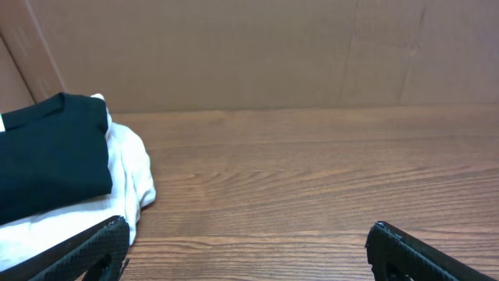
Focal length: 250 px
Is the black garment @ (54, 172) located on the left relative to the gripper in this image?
yes
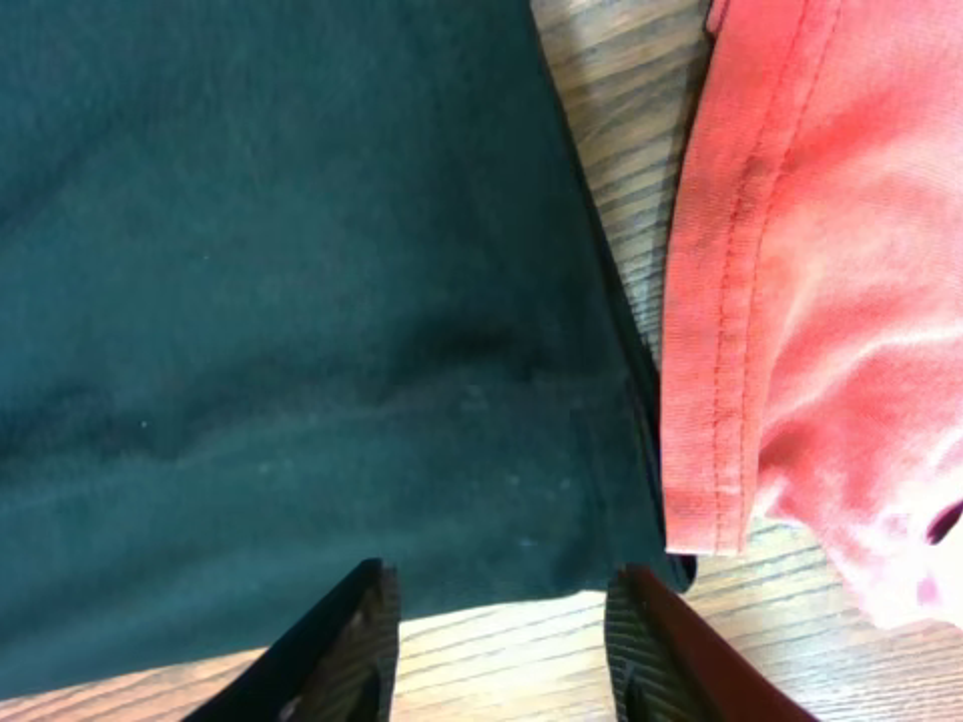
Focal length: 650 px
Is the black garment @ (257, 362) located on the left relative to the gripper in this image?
yes
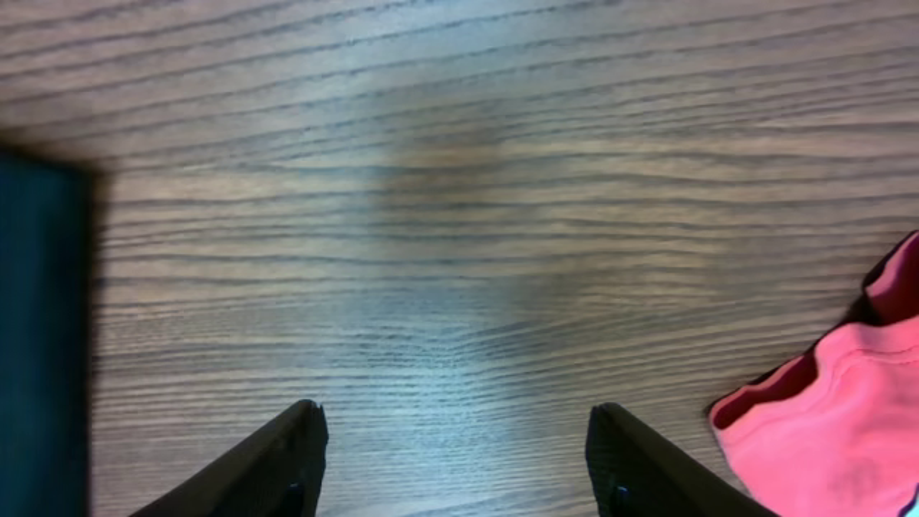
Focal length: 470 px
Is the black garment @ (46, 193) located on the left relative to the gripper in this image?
yes
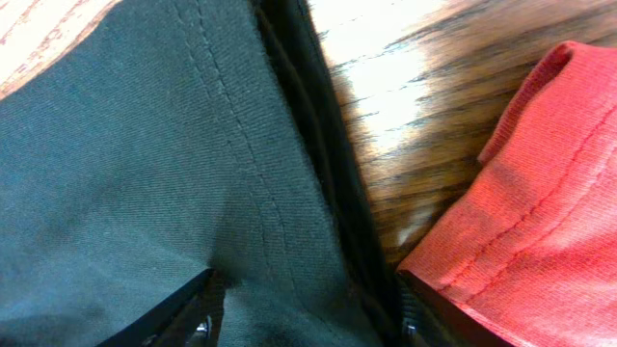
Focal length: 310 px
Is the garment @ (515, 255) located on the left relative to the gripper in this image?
no
